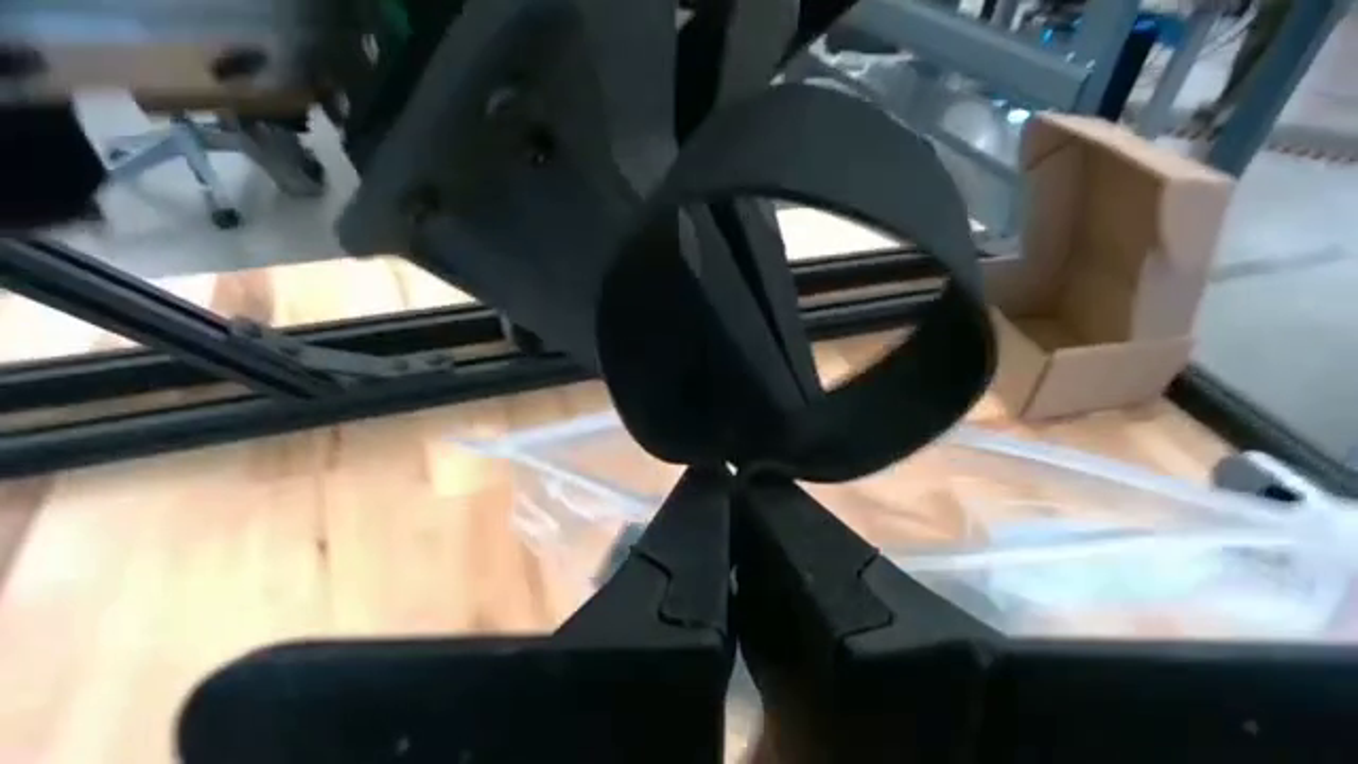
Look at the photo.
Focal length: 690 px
Question: Next: overall length of the cardboard box.
A: 0.161 m
B: 0.110 m
Answer: A

Question: What distance separates the cardboard box from the camera?
A: 0.888 m
B: 3.630 m
C: 0.439 m
D: 1.795 m
Answer: C

